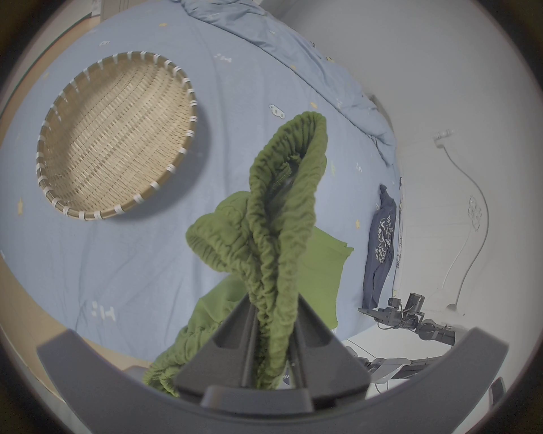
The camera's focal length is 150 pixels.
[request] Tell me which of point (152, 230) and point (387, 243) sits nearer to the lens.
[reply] Point (152, 230).
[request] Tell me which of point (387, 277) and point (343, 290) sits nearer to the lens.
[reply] Point (343, 290).
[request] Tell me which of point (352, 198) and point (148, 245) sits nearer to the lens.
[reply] Point (148, 245).
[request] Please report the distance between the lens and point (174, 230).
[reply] 21.4 centimetres.
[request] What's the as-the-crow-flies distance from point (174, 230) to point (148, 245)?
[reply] 5.1 centimetres.
